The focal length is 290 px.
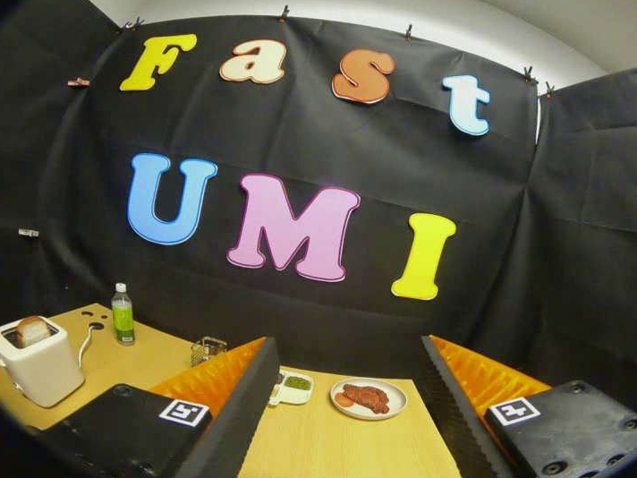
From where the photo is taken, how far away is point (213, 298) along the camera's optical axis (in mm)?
856

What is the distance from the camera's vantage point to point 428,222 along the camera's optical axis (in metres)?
0.858

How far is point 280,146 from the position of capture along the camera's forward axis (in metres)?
0.863

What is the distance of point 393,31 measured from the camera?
90.0 centimetres

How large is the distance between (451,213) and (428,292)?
0.976 feet

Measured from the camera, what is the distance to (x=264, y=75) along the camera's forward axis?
885 mm

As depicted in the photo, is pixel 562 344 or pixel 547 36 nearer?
pixel 562 344

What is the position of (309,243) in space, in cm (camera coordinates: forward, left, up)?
(84.9, 2.8, -1.7)

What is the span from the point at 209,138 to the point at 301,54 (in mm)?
489

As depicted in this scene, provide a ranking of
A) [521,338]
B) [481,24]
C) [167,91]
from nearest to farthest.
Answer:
[521,338]
[167,91]
[481,24]

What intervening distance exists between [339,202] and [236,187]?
1.042 feet

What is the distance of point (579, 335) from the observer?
1.843 feet

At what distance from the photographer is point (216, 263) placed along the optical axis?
0.856 meters

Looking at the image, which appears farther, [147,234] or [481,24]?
[481,24]

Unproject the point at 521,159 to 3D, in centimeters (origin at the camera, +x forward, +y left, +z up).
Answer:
(88.4, -76.3, 34.1)

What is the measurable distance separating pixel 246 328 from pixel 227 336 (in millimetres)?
74

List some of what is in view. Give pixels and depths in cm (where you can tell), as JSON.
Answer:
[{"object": "little white dish", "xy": [293, 387], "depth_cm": 65.2}, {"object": "round plate", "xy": [392, 410], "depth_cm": 56.7}, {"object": "green bottle", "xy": [123, 315], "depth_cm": 67.1}, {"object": "wooden worktop", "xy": [366, 454]}, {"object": "white toaster", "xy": [36, 360]}]

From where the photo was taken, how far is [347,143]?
0.866m
